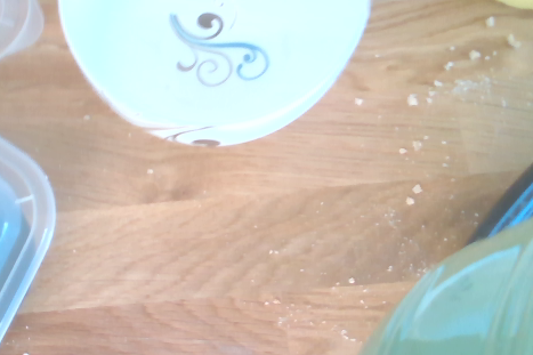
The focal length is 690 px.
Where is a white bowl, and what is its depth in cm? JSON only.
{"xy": [213, 18], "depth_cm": 36.3}
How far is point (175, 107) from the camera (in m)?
0.346
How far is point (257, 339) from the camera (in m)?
0.324
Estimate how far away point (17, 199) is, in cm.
29.7
